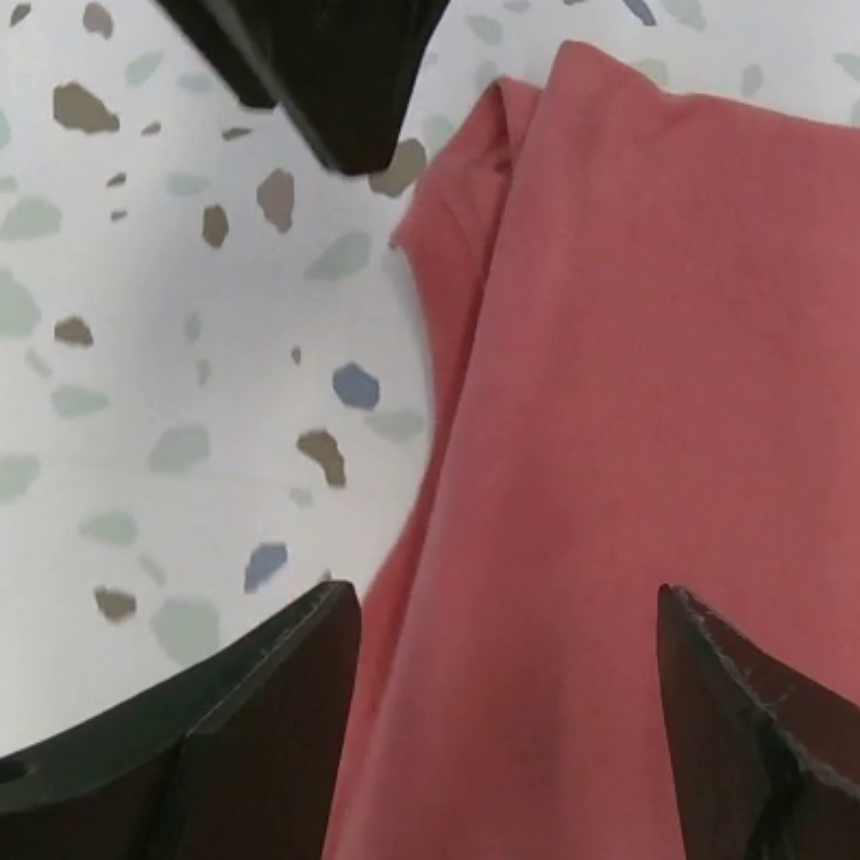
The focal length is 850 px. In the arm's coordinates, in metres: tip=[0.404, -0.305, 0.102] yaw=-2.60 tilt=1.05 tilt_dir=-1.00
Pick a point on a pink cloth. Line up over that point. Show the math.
Pink cloth: pixel (819, 347)
Where the gripper would land: (527, 613)
Offset right in the image ≈ 0.080 m
Offset up in the image ≈ 0.072 m
Image right, in the arm's axes = (cos(yaw), sin(yaw)) = (cos(-2.60), sin(-2.60)) = (-0.857, -0.516)
Image up, in the arm's axes = (-sin(yaw), cos(yaw)) = (0.516, -0.857)
Move = offset right * image right + offset up * image up = 0.080 * (-0.857, -0.516) + 0.072 * (0.516, -0.857) = (-0.031, -0.103) m
New position = tip + move = (0.404, -0.305) + (-0.031, -0.103) = (0.373, -0.408) m
Distance to move = sqrt((-0.031)^2 + (-0.103)^2) = 0.108 m
Lined up before the move (within 0.02 m)? 0.108 >= 0.02, so no
